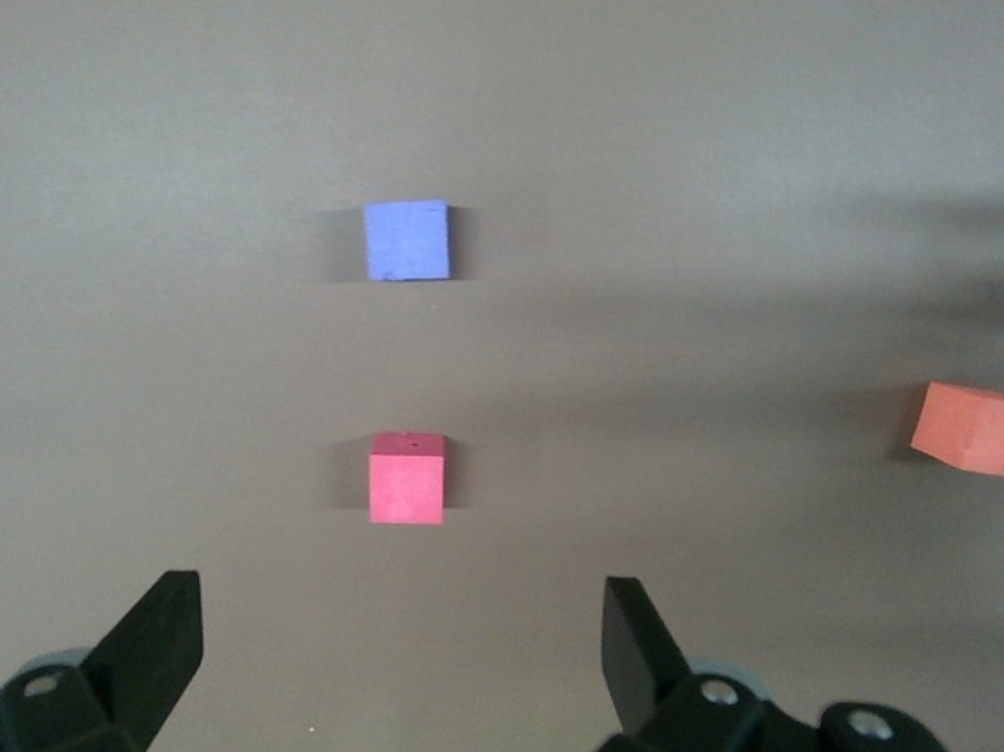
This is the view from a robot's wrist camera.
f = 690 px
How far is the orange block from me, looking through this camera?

574 millimetres

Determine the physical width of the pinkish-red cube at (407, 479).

64 millimetres

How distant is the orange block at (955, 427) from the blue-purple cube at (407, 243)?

487 millimetres

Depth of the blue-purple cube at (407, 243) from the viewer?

522 millimetres

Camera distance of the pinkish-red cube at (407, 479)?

555 millimetres

